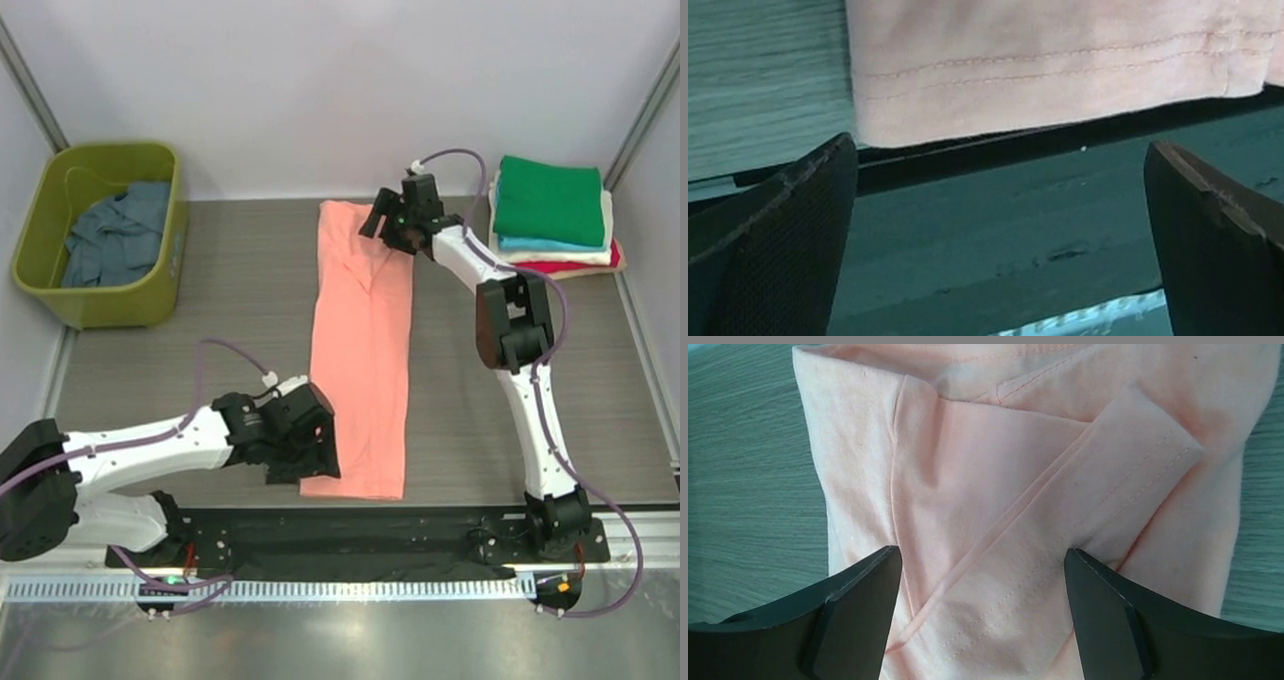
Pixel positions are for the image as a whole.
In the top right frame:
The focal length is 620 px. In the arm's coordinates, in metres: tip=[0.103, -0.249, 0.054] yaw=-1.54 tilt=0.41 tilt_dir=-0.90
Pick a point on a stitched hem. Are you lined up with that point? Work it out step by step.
Stitched hem: at (1048, 68)
Going straight down, the gripper lands at: (970, 83)
Gap right in the image ≈ 0.023 m
Gap up in the image ≈ -0.001 m
Image right, in the arm's axes = (cos(yaw), sin(yaw)) = (cos(-1.54), sin(-1.54)) = (0.031, -1.000)
Image up, in the arm's axes = (-sin(yaw), cos(yaw)) = (1.000, 0.031)
Move = gap right * image right + gap up * image up = 0.023 * (0.031, -1.000) + (-0.001) * (1.000, 0.031) = (0.000, -0.023) m
Goal = tip + move = (0.103, -0.249) + (0.000, -0.023) = (0.103, -0.272) m
Length of the move = sqrt(0.000^2 + (-0.023)^2) = 0.023 m
Lined up (within 0.02 m)? 0.023 >= 0.02, so no
